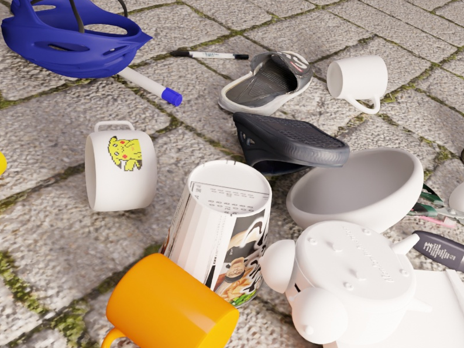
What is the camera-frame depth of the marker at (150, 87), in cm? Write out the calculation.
Opposite edges: (122, 70), (181, 102)
Real size across the view ≈ 10.9 cm
Size in pixels = sqrt((181 - 122)^2 + (102 - 70)^2) = 67 px
Focal length ≈ 540 px
Distance = focal length * real size / size in pixels = 540 * 10.9 / 67 = 87.9 cm
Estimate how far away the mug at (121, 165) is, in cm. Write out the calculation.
Opposite edges: (121, 120), (121, 211)
Real size across the view ≈ 10.7 cm
Size in pixels = 211 - 120 = 91 px
Distance = focal length * real size / size in pixels = 540 * 10.7 / 91 = 63.5 cm
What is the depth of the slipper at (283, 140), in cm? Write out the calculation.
Opposite edges: (238, 139), (349, 154)
Real size across the view ≈ 15.6 cm
Size in pixels = sqrt((349 - 238)^2 + (154 - 139)^2) = 112 px
Distance = focal length * real size / size in pixels = 540 * 15.6 / 112 = 75.2 cm
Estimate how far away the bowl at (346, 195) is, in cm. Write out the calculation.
Opposite edges: (288, 192), (421, 192)
Real size across the view ≈ 16.9 cm
Size in pixels = 421 - 288 = 133 px
Distance = focal length * real size / size in pixels = 540 * 16.9 / 133 = 68.6 cm
